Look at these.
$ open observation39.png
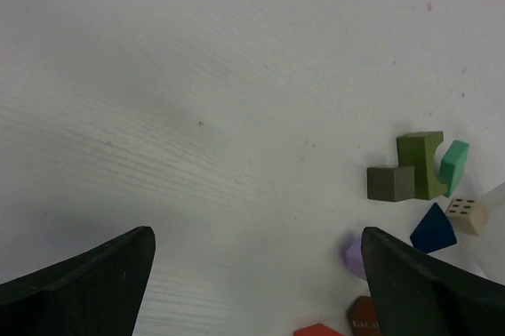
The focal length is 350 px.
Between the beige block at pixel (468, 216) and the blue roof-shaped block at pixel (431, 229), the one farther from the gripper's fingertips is the beige block.
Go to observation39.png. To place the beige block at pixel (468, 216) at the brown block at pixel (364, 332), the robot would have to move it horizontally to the left in the image.
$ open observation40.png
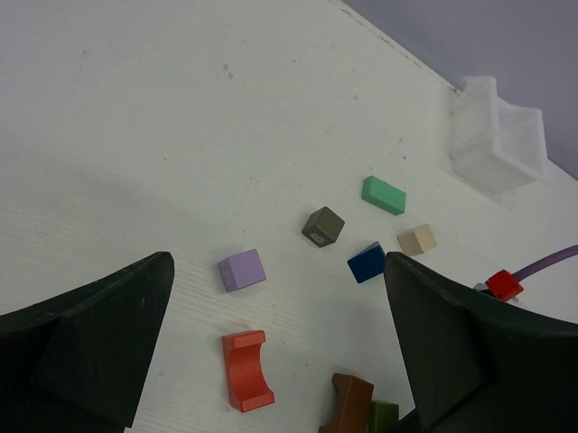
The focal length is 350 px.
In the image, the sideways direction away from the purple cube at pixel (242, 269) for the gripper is right.
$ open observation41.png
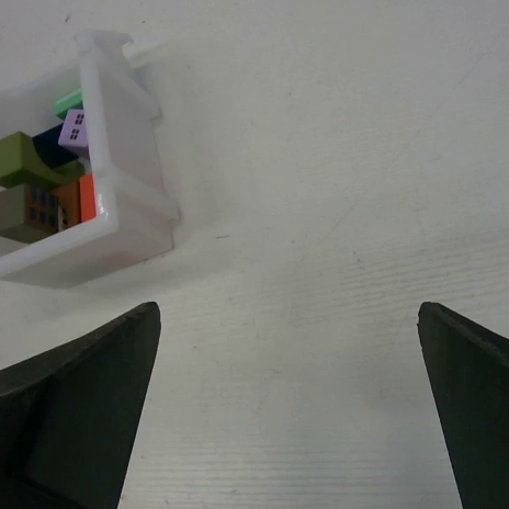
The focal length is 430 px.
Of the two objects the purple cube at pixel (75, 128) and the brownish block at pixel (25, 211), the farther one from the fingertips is the purple cube.
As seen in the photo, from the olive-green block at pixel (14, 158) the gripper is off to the right.
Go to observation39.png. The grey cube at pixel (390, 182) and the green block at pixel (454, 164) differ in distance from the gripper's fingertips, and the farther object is the green block.
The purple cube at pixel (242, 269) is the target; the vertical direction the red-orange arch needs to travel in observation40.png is up.
